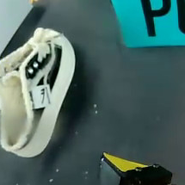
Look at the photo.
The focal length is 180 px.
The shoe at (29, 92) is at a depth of 25.2 cm.
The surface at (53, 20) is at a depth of 48.4 cm.
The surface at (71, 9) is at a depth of 48.6 cm.
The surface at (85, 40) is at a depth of 38.8 cm.
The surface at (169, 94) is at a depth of 26.5 cm.
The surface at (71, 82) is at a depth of 33.6 cm.
